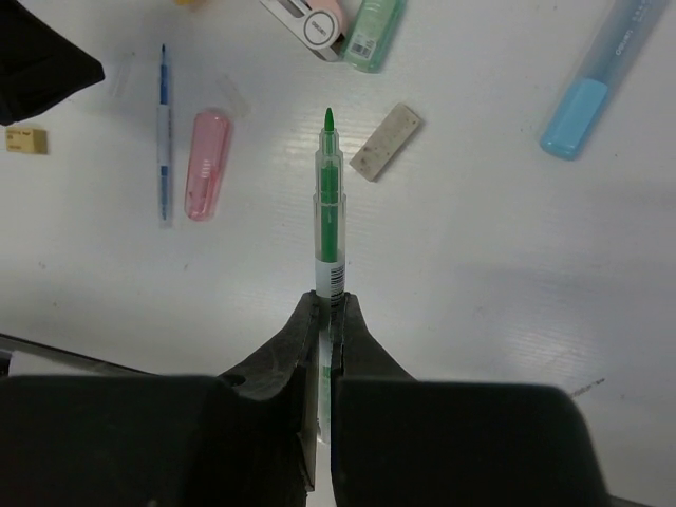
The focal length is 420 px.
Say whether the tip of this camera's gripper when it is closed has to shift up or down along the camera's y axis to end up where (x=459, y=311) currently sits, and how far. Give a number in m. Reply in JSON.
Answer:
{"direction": "down", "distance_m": 0.025}

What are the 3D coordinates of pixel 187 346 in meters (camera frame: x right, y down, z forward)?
(-0.143, 0.086, 0.370)

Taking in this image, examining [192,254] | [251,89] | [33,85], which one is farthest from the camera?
[192,254]

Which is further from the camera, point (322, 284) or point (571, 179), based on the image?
point (571, 179)

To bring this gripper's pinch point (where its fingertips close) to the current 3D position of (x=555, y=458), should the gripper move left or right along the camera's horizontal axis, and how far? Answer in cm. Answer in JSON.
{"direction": "right", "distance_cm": 2.1}

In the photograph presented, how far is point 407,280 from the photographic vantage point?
30.6cm

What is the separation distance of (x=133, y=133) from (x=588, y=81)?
1.112 feet

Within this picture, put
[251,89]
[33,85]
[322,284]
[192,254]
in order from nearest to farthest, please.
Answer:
1. [322,284]
2. [33,85]
3. [251,89]
4. [192,254]

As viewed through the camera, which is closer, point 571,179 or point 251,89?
point 571,179

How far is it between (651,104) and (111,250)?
42.7 cm

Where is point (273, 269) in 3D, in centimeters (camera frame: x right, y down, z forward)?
(-6.0, 1.6, 33.4)

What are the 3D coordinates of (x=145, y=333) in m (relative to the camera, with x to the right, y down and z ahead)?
(-0.186, 0.076, 0.380)

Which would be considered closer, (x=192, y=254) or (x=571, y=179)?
(x=571, y=179)

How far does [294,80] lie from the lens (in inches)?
11.92

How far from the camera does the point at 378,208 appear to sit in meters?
0.302

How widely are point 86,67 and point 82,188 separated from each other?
0.132m

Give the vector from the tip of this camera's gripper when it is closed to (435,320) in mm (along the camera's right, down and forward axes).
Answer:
(71, 32, 156)

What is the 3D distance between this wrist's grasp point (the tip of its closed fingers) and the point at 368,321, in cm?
17.5

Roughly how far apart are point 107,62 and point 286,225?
20.6 centimetres

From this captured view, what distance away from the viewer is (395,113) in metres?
0.278

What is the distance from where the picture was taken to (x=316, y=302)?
130mm

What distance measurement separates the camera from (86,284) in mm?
389

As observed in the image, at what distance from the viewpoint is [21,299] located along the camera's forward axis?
41.5 cm

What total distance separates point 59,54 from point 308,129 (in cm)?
16.3

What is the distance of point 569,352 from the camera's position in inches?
11.16

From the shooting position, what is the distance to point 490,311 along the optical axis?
29.3 cm

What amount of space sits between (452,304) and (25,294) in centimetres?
41.5
